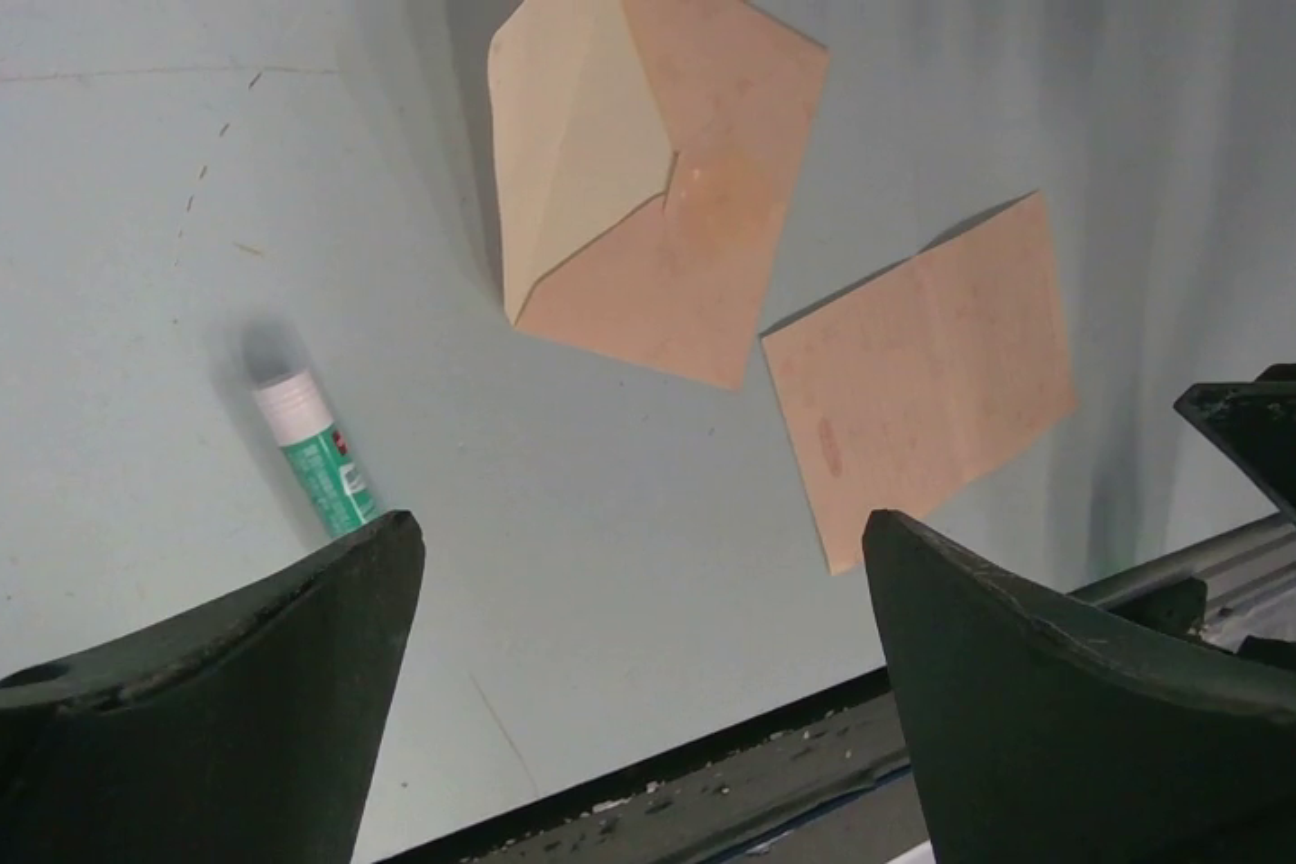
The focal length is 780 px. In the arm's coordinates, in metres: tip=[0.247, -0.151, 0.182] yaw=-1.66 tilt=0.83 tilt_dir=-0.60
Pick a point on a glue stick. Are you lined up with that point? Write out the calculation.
Glue stick: pixel (290, 400)
Where the gripper would land if lowered straight down: (435, 415)
Gap right in the image: about -0.052 m
Gap up in the image: about 0.010 m
Image right, in the arm's axes = (cos(yaw), sin(yaw)) = (cos(-1.66), sin(-1.66)) = (-0.089, -0.996)
Image up, in the arm's axes = (-sin(yaw), cos(yaw)) = (0.996, -0.089)
Move = gap right * image right + gap up * image up = -0.052 * (-0.089, -0.996) + 0.010 * (0.996, -0.089) = (0.015, 0.051) m
Target = tip + move = (0.247, -0.151) + (0.015, 0.051) = (0.262, -0.100) m
Length of the move = sqrt(0.015^2 + 0.051^2) = 0.053 m
Lined up (within 0.02 m)? 0.053 >= 0.02, so no
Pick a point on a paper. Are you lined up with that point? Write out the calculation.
Paper: pixel (920, 373)
Where the gripper would land if lowered straight down: (435, 415)
Gap right in the image: about 0.261 m
Gap up in the image: about 0.003 m
Image right, in the arm's axes = (cos(yaw), sin(yaw)) = (cos(-1.66), sin(-1.66)) = (-0.089, -0.996)
Image up, in the arm's axes = (-sin(yaw), cos(yaw)) = (0.996, -0.089)
Move = gap right * image right + gap up * image up = 0.261 * (-0.089, -0.996) + 0.003 * (0.996, -0.089) = (-0.020, -0.260) m
Target = tip + move = (0.247, -0.151) + (-0.020, -0.260) = (0.227, -0.411) m
Length of the move = sqrt((-0.020)^2 + (-0.260)^2) = 0.261 m
Lined up (within 0.02 m)? 0.261 >= 0.02, so no
